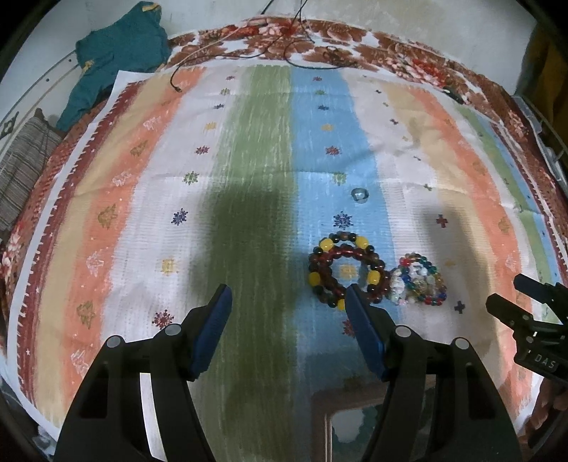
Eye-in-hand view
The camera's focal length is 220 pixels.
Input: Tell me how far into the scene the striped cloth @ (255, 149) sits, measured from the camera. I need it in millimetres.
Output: 286
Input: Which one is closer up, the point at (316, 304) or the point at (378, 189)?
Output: point at (316, 304)
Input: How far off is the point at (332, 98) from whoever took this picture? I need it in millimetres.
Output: 359
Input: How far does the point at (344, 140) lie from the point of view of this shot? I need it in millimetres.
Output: 303
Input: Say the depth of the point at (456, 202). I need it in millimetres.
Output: 260
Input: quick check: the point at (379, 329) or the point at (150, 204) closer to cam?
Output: point at (379, 329)
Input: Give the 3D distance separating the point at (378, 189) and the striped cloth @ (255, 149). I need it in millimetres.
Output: 176
